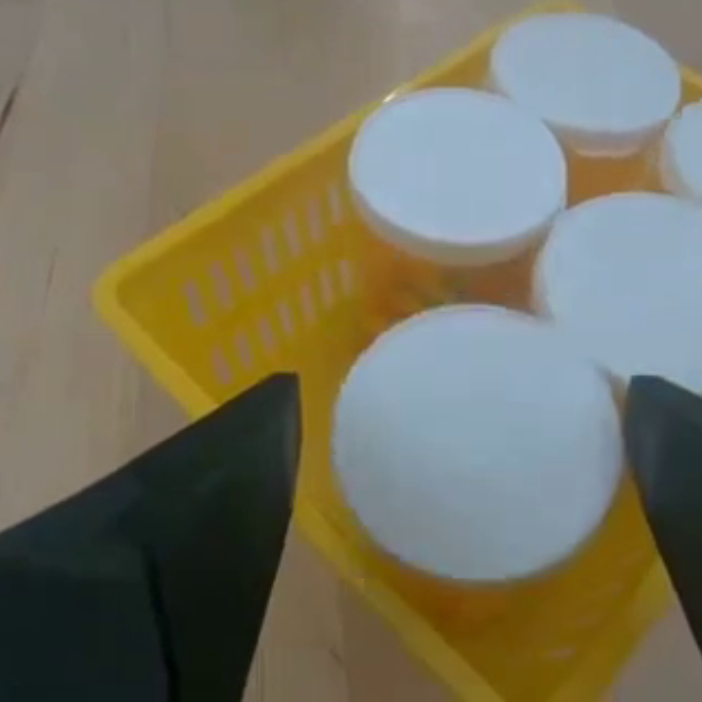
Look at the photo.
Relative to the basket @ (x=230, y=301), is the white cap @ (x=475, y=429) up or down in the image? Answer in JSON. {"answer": "down"}
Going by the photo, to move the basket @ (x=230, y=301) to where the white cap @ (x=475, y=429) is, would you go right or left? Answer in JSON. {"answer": "right"}
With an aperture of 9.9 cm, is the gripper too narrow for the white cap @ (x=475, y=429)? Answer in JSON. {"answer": false}
